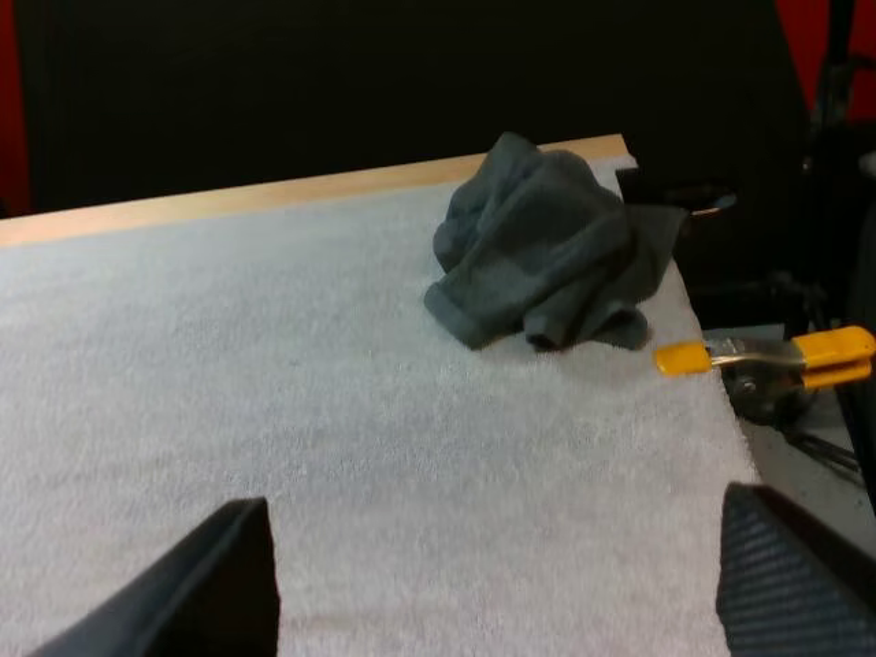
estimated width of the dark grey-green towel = 0.18 metres.
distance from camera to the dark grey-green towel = 0.61 metres.
